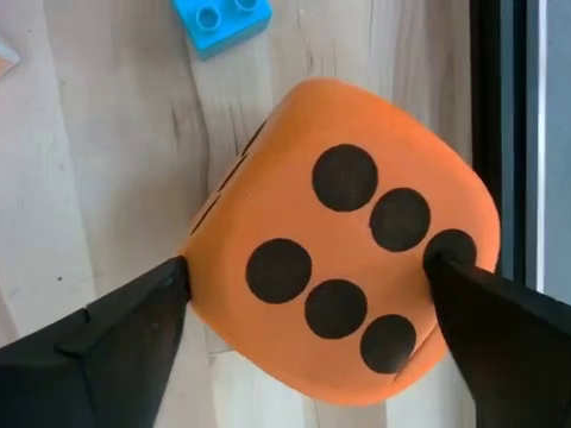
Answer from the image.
orange die (x, y): (344,245)
sensor-to-spot at pixel (124,245) distance (centimetres): 15
teal brick pixel: (224,20)
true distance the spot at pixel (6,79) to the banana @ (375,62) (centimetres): not in the image
